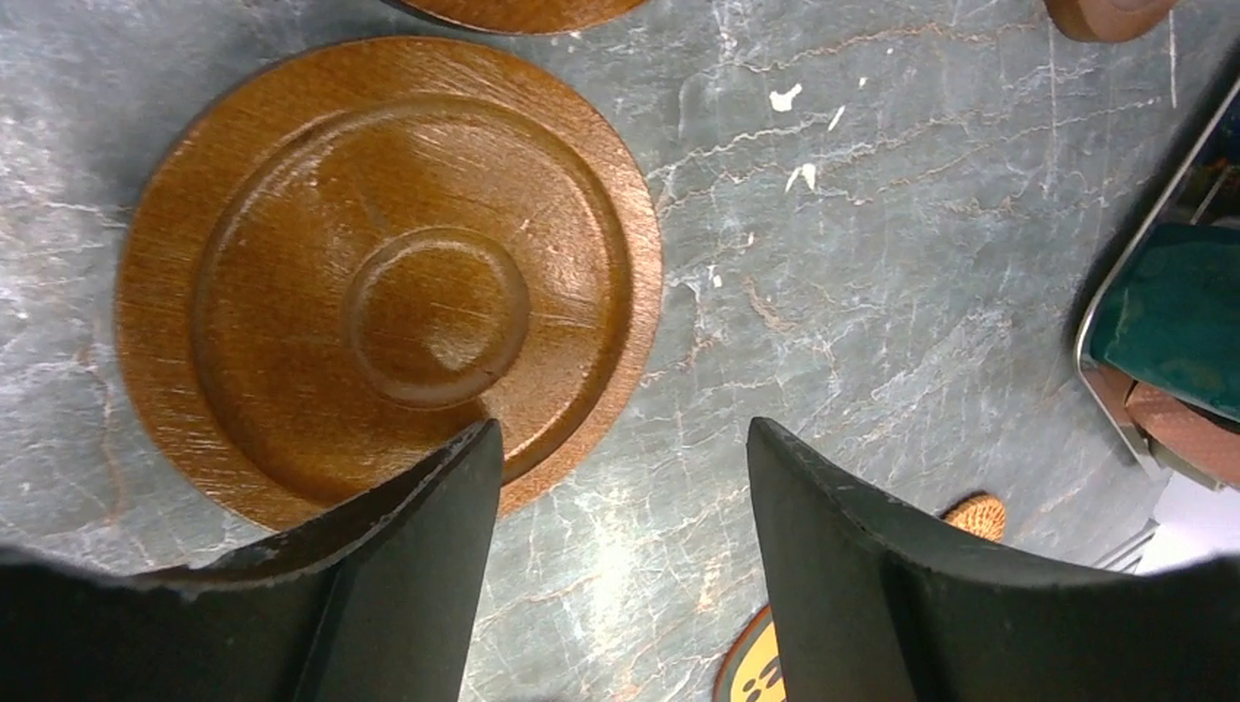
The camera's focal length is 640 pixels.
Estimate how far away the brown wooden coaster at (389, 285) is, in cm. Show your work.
Actual span ≈ 10.6 cm
Edges: (117, 300), (660, 258)
Span in the image = √((660 − 117)² + (300 − 258)²) = 545 px
Distance from the camera = focal length × actual span / span in the image = 640 × 10.6 / 545 = 12.4 cm
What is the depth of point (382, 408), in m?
0.134
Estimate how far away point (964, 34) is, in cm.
19.8
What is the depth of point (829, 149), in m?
0.186
